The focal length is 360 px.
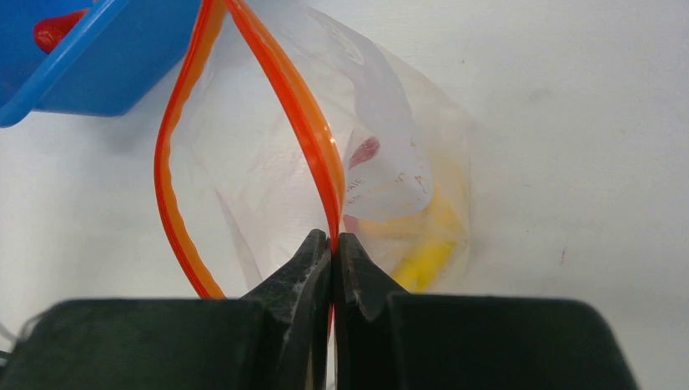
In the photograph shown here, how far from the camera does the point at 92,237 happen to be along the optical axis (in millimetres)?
426

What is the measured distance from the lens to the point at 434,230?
31.9 centimetres

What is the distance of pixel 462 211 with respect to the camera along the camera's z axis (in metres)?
0.326

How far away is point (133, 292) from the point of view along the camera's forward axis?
0.410 m

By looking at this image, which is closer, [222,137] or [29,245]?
[222,137]

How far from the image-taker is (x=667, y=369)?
0.294 metres

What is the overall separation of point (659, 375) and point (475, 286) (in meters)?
0.155

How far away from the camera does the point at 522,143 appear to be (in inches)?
12.65

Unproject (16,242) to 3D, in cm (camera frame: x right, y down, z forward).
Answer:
(-42.4, 6.2, 45.3)

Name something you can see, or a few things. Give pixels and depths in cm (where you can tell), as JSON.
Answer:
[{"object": "banana", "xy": [425, 253], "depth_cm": 31.5}, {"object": "zip-top bag", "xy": [396, 112]}]

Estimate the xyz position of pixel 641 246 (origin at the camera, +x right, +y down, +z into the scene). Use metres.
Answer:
(0.246, 0.042, 0.299)

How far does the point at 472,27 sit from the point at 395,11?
0.075 meters

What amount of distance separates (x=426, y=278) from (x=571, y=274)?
12.4 cm

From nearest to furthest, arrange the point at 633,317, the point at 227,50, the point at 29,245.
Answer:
the point at 633,317 < the point at 227,50 < the point at 29,245

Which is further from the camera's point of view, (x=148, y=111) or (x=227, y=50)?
(x=148, y=111)

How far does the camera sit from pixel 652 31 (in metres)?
0.302

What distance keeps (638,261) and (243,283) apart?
364mm

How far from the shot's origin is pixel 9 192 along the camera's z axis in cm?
45.7
